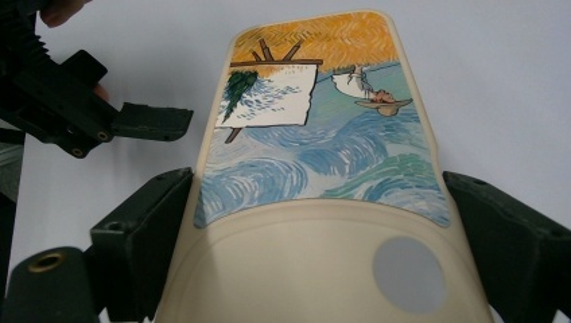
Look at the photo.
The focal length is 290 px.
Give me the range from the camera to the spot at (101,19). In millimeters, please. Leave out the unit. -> 337
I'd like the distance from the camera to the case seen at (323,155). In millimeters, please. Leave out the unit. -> 85
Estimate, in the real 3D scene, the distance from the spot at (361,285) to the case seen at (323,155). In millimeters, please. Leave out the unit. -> 36
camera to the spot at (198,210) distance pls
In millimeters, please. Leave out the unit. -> 82
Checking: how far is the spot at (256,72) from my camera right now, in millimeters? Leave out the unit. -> 112
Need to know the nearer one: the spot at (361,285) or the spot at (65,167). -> spot at (361,285)
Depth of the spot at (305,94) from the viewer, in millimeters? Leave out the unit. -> 97
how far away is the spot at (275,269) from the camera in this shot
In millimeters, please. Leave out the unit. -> 71
